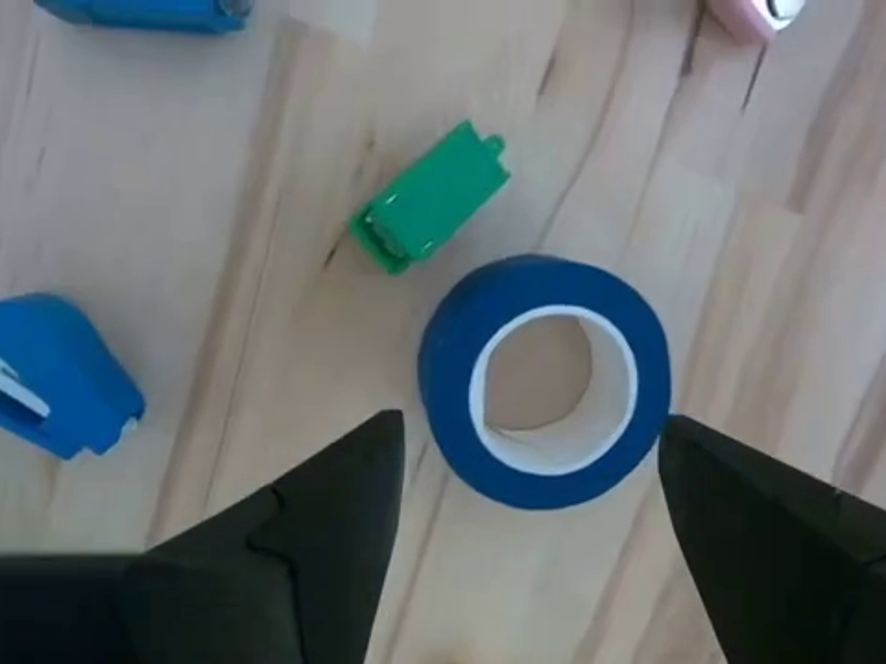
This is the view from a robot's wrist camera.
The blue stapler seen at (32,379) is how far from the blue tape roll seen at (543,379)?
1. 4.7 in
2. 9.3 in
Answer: 1
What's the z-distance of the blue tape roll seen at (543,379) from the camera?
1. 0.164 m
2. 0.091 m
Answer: 1
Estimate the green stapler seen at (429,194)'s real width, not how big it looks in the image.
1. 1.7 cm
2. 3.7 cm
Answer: 1
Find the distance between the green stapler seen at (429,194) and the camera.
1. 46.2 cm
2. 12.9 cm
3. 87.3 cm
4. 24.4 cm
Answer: 2
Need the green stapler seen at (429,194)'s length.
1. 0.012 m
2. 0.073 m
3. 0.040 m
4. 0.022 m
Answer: 3
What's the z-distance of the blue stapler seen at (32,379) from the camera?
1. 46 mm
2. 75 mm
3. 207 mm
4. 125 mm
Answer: 4
